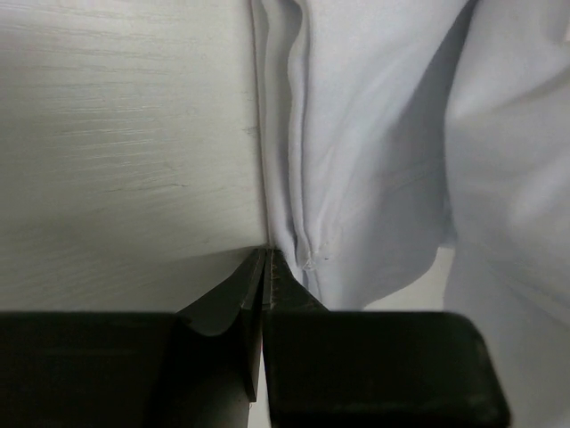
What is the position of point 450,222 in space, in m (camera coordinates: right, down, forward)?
(0.119, 0.004, 0.242)

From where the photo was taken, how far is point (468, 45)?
0.172m

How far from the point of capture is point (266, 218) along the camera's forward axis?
0.477 feet

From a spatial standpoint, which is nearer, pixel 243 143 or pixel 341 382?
pixel 341 382

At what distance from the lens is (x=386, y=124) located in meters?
0.164

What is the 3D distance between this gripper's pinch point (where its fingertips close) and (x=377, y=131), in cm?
7.7

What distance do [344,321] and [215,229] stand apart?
10.1 centimetres

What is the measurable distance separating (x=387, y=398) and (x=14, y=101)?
9.6cm

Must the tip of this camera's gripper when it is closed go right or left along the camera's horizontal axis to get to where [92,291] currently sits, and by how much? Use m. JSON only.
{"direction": "left", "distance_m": 0.054}

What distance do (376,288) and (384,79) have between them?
12.6 cm

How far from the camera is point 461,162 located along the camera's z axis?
19.7 cm

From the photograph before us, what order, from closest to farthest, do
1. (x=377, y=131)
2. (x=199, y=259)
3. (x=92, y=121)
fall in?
(x=92, y=121), (x=199, y=259), (x=377, y=131)

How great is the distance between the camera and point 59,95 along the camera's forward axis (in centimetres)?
8.4

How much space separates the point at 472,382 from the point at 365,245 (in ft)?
0.537

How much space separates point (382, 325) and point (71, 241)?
0.097 m

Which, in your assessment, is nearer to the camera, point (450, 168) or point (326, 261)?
point (326, 261)

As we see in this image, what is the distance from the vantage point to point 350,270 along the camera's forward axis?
0.192 meters

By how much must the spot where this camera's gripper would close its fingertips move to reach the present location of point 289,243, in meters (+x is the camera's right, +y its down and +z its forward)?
(0.010, -0.005, 0.003)

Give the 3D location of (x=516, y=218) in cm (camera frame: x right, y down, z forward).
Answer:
(12.6, 0.0, 18.4)

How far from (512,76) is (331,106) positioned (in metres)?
0.108

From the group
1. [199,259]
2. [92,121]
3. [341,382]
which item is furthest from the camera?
[199,259]

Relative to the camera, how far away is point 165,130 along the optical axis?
104mm

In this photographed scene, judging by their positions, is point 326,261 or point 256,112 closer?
point 256,112

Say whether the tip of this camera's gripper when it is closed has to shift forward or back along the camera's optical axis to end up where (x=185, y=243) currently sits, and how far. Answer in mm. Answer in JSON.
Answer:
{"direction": "back", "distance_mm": 24}

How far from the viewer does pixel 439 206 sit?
225 mm

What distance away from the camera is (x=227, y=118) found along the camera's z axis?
4.49 inches

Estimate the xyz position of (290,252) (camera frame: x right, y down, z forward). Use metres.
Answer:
(0.006, 0.015, 0.154)
